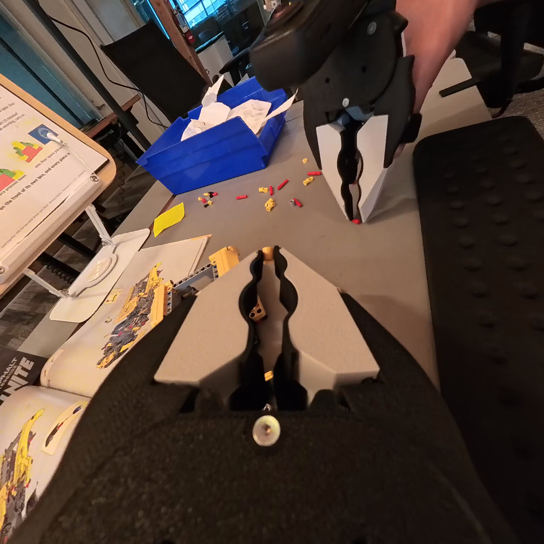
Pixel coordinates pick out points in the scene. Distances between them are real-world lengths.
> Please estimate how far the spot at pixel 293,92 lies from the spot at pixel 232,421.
about 27.6 inches
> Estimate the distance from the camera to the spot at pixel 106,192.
about 142.5 inches
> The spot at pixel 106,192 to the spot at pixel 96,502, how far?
about 181.3 inches
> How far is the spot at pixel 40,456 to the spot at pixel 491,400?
about 14.3 inches
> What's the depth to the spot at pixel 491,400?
about 4.9 inches
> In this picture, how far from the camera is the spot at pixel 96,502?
about 1.6 inches
